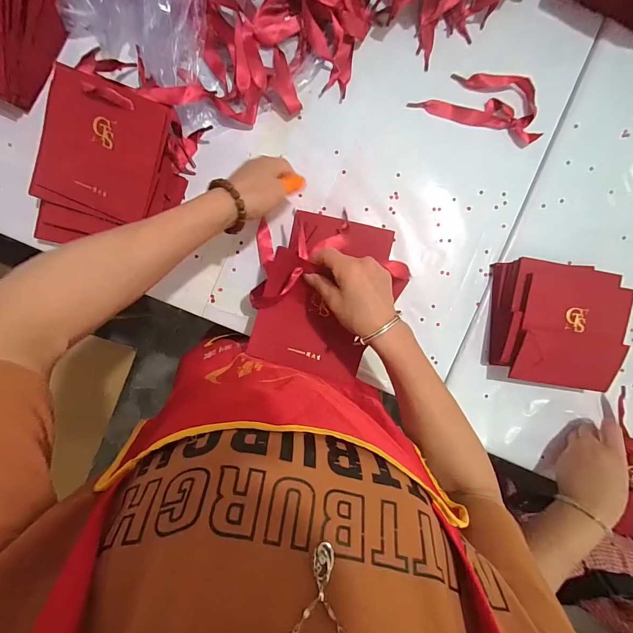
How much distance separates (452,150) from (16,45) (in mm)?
559

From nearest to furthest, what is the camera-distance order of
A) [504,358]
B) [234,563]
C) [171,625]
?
[171,625] → [234,563] → [504,358]

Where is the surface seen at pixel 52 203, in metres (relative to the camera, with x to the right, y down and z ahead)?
(-0.333, -0.142, 0.415)

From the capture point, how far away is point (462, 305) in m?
0.471

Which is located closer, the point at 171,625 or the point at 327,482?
the point at 171,625

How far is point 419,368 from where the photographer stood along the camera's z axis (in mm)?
335

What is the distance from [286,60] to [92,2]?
0.824 ft

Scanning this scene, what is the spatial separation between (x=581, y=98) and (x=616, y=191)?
138mm

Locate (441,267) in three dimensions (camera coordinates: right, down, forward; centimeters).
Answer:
(17.7, -6.8, 46.8)

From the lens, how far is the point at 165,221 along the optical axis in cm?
28.8

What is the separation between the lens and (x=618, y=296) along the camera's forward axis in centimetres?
43.3

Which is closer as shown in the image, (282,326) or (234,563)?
(234,563)

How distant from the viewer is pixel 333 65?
1.470ft

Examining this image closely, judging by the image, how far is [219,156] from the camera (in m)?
0.450

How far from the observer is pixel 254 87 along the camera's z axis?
434 mm

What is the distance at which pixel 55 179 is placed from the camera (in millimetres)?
401

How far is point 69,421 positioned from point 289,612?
69.3 centimetres

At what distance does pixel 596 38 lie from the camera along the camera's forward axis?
0.465 meters

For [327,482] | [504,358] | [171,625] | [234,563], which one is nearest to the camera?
[171,625]

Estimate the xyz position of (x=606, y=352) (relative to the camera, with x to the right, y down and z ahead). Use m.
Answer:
(0.378, 0.048, 0.434)

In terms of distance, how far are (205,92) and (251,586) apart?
50.4 cm

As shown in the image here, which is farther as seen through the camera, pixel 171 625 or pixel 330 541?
pixel 330 541

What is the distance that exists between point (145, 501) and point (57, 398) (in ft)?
2.013
